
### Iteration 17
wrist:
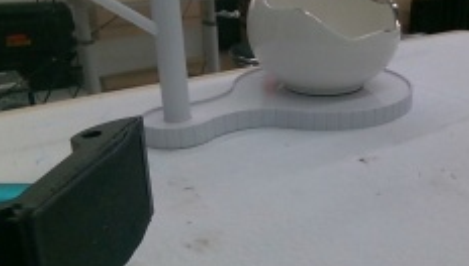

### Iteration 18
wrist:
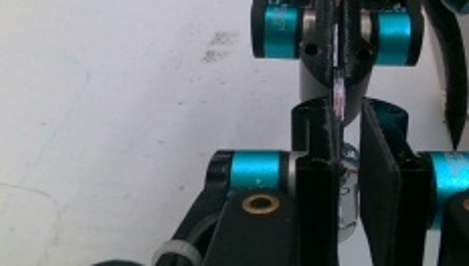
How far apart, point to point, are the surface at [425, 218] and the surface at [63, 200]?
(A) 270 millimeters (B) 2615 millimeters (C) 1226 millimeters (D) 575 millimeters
(A) 270 millimeters
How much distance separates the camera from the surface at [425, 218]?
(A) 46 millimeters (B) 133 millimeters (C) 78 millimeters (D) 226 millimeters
(C) 78 millimeters
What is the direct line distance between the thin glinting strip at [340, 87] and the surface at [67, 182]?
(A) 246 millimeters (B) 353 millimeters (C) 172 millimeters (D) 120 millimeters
(A) 246 millimeters
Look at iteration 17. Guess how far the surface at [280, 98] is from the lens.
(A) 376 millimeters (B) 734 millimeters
(A) 376 millimeters
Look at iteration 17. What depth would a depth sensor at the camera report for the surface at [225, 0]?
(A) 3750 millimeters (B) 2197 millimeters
(B) 2197 millimeters
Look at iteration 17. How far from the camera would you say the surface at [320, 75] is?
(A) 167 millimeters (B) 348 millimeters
(B) 348 millimeters
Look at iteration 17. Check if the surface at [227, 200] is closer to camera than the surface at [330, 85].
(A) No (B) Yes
(B) Yes
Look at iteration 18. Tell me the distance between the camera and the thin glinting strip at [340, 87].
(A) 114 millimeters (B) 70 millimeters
(A) 114 millimeters
